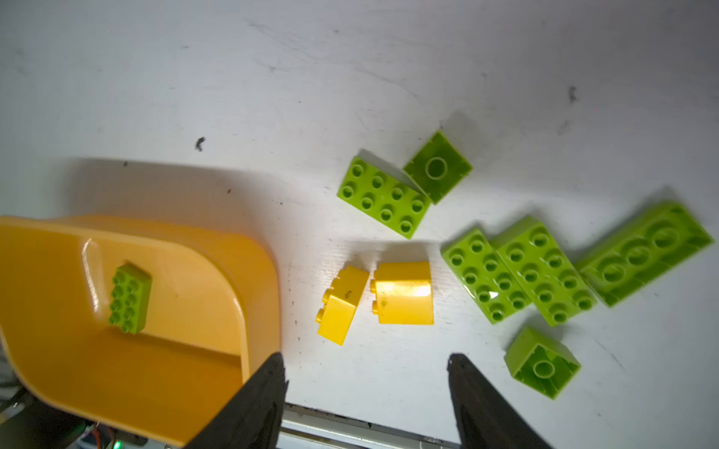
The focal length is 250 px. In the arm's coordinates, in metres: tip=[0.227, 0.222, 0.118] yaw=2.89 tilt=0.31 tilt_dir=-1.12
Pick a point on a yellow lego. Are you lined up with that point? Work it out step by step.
Yellow lego: pixel (400, 284)
Spot straight below the gripper: (387, 266)
Gap right in the picture ≈ 0.011 m
Gap up in the picture ≈ -0.006 m
Picture right, in the arm's axes = (cos(yaw), sin(yaw)) = (cos(2.89), sin(2.89)) = (-0.969, 0.249)
Picture up, in the arm's axes = (-sin(yaw), cos(yaw)) = (-0.249, -0.969)
Move = gap right × picture right + gap up × picture up = 0.011 × (-0.969, 0.249) + (-0.006) × (-0.249, -0.969) = (-0.009, 0.009) m
Target = tip + move = (0.227, 0.222) + (-0.009, 0.009) = (0.218, 0.231) m
Length of the move = √((-0.009)² + 0.009²) = 0.013 m
Lined up (within 0.02 m)? 0.013 < 0.02, so yes
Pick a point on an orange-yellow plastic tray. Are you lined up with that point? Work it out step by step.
Orange-yellow plastic tray: pixel (153, 382)
Spot straight below the gripper: (387, 266)
Gap right in the picture ≈ -0.210 m
Gap up in the picture ≈ -0.117 m
Picture right, in the arm's axes = (cos(yaw), sin(yaw)) = (cos(2.89), sin(2.89)) = (-0.969, 0.249)
Picture up, in the arm's axes = (-sin(yaw), cos(yaw)) = (-0.249, -0.969)
Move = gap right × picture right + gap up × picture up = -0.210 × (-0.969, 0.249) + (-0.117) × (-0.249, -0.969) = (0.233, 0.061) m
Target = tip + move = (0.227, 0.222) + (0.233, 0.061) = (0.460, 0.283) m
Length of the move = √(0.233² + 0.061²) = 0.241 m
Lined up (within 0.02 m)? 0.241 ≥ 0.02, so no
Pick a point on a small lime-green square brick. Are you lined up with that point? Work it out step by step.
Small lime-green square brick: pixel (131, 279)
Spot straight below the gripper: (387, 266)
Gap right in the picture ≈ -0.248 m
Gap up in the picture ≈ -0.036 m
Picture right, in the arm's axes = (cos(yaw), sin(yaw)) = (cos(2.89), sin(2.89)) = (-0.969, 0.249)
Picture up, in the arm's axes = (-sin(yaw), cos(yaw)) = (-0.249, -0.969)
Move = gap right × picture right + gap up × picture up = -0.248 × (-0.969, 0.249) + (-0.036) × (-0.249, -0.969) = (0.249, -0.027) m
Target = tip + move = (0.227, 0.222) + (0.249, -0.027) = (0.476, 0.195) m
Length of the move = √(0.249² + (-0.027)²) = 0.250 m
Lined up (within 0.02 m)? 0.250 ≥ 0.02, so no
